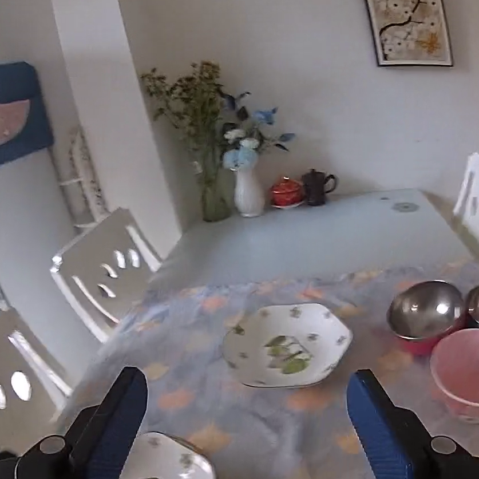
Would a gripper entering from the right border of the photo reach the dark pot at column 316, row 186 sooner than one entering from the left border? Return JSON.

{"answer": "yes"}

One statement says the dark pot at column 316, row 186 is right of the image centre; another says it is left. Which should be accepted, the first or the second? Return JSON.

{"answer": "the first"}

